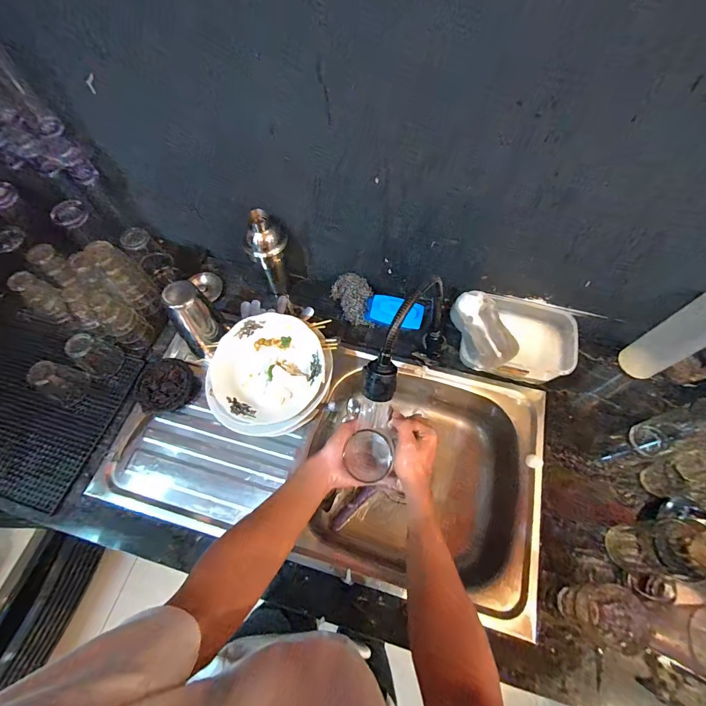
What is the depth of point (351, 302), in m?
0.736
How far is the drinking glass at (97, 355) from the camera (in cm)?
67.9
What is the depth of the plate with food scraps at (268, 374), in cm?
59.4
